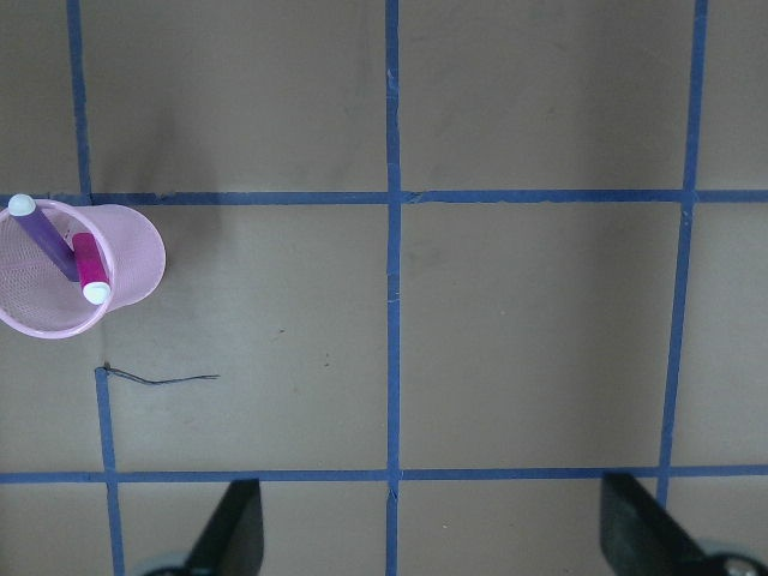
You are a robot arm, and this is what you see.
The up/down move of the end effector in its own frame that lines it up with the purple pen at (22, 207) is 87 millimeters up.
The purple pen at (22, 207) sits 309 millimeters from the gripper's fingertips.
